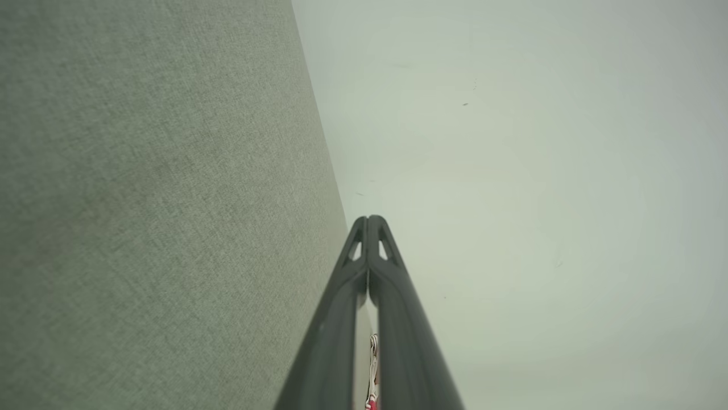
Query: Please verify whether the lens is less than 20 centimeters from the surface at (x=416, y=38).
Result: nope
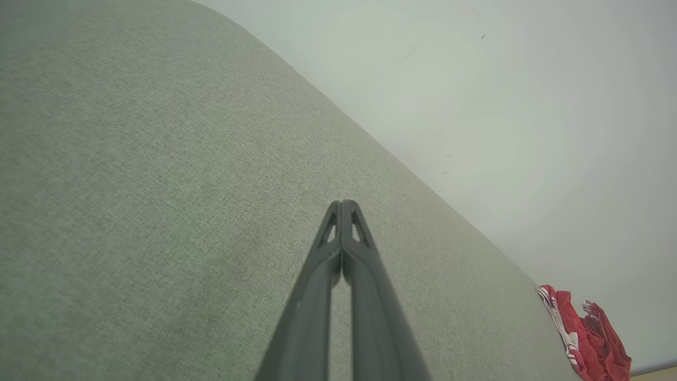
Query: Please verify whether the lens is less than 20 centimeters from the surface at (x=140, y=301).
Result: yep
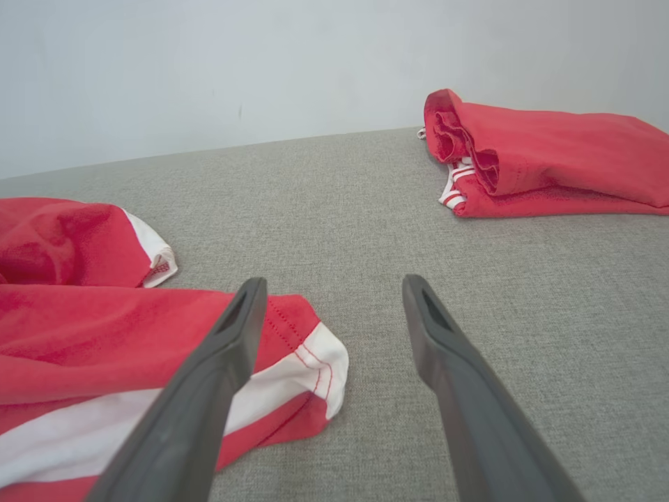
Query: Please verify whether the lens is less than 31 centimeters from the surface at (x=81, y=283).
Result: yep
